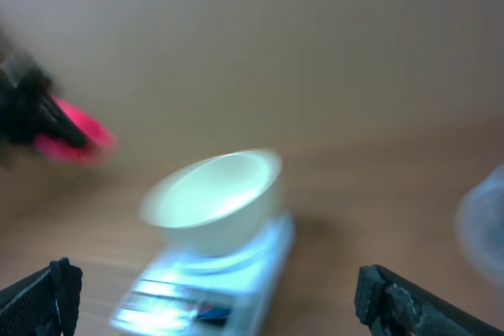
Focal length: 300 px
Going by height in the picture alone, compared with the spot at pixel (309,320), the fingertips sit higher.
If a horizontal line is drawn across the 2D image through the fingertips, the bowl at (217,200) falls above it.
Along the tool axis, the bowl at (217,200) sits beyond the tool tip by 31 cm.
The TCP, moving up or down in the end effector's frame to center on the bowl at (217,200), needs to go 16 cm down.
